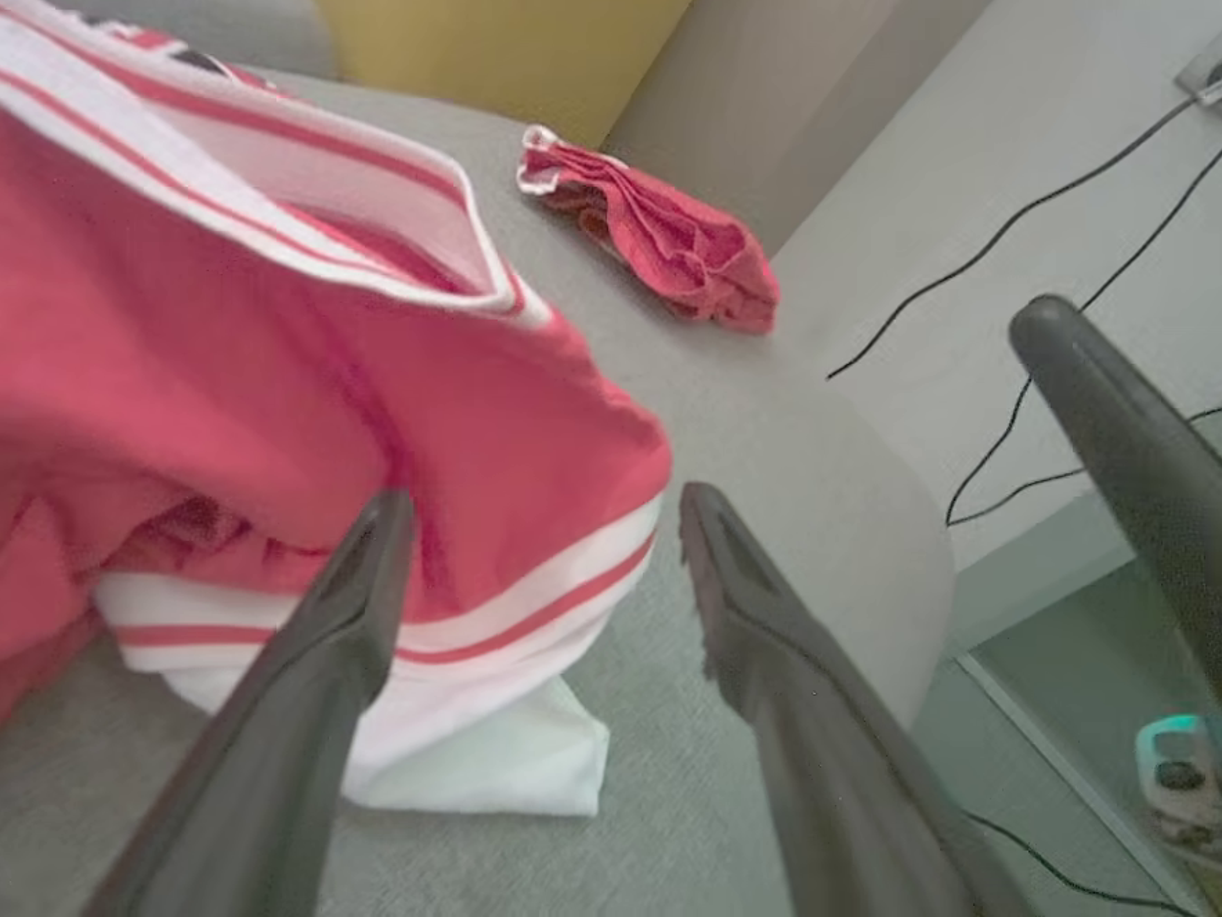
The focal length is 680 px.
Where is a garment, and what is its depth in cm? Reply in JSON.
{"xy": [686, 248], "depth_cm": 36.0}
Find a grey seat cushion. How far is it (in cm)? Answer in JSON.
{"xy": [673, 856], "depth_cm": 19.5}
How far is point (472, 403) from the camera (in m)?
0.13
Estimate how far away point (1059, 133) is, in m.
0.83
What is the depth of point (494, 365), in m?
0.13
